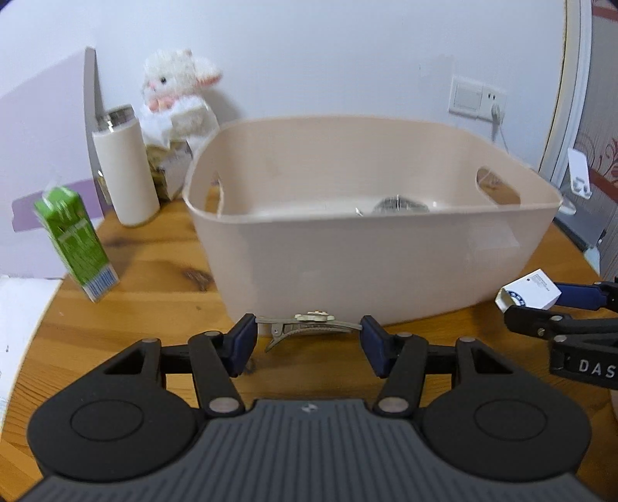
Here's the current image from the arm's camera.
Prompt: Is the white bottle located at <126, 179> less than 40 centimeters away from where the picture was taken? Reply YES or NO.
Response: YES

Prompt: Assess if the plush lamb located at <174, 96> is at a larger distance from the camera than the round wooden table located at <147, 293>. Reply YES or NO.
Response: YES

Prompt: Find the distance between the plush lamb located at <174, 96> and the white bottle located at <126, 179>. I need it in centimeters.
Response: 19.8 centimeters

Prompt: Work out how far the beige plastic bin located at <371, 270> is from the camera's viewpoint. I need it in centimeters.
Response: 15.9 centimeters

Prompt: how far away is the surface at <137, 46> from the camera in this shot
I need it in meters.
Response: 0.393 meters

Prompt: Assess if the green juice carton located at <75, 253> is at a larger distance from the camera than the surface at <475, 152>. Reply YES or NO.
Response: NO

